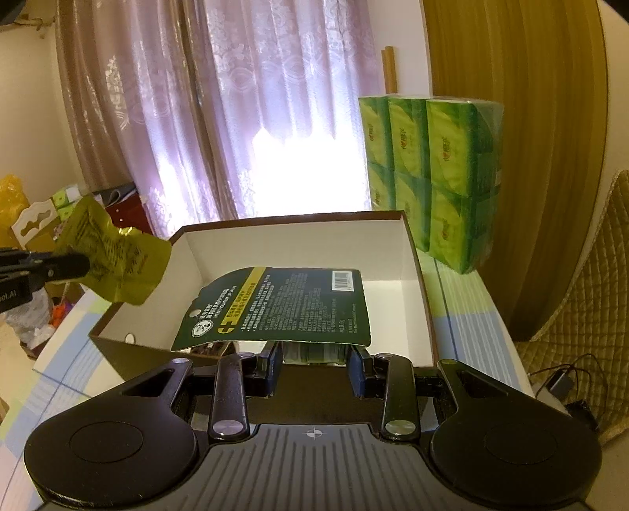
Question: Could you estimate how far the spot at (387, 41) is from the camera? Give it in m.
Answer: 0.71

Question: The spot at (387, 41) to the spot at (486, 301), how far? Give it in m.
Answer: 0.86

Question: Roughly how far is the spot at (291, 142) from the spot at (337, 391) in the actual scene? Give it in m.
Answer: 1.32

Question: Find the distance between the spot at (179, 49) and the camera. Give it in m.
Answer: 1.01

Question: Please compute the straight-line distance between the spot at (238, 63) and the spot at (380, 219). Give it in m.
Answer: 1.25

